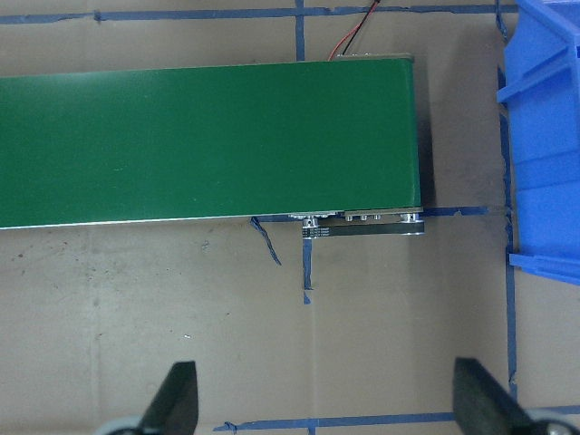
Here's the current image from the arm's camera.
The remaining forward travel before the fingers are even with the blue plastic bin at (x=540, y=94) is 282 mm.
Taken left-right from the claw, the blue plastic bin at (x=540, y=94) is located 238 mm right.
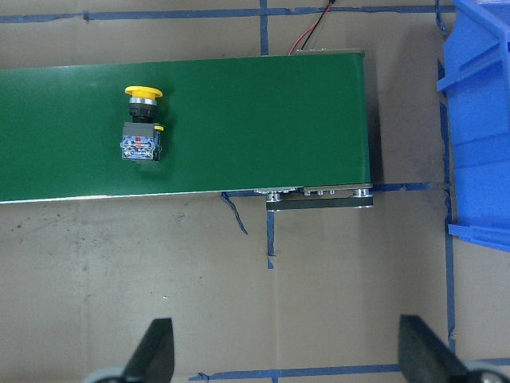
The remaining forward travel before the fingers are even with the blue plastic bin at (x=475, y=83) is 282 mm.
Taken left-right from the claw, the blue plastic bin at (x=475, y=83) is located 238 mm right.
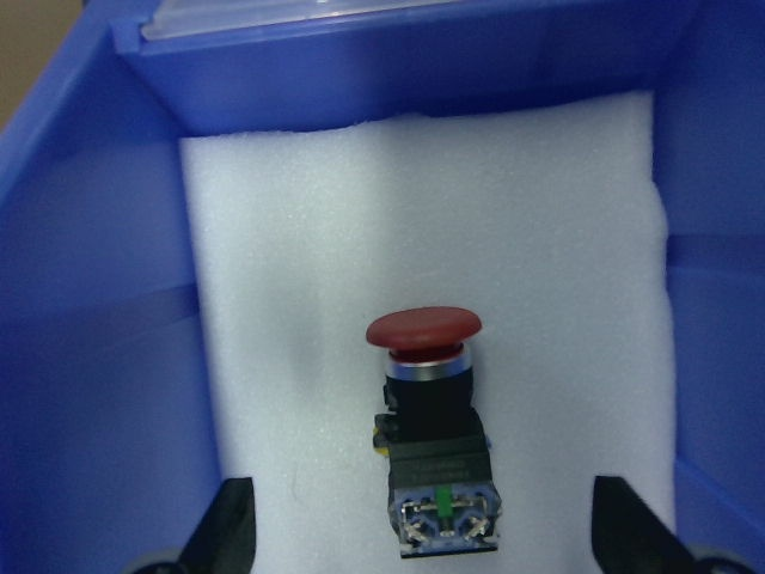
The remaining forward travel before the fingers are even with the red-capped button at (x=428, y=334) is 14 mm.
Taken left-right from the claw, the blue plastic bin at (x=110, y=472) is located 84 mm left.
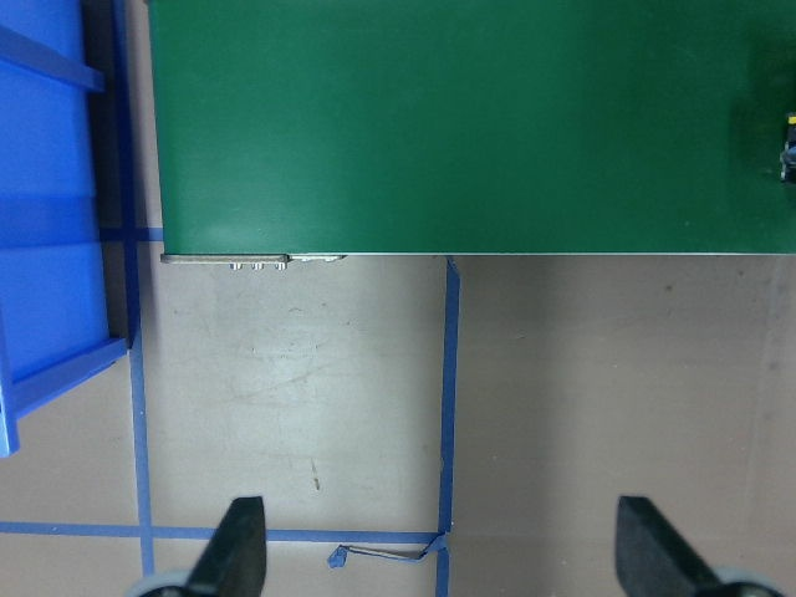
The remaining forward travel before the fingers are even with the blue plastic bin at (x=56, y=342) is 206 mm.
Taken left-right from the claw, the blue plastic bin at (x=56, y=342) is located 233 mm left.
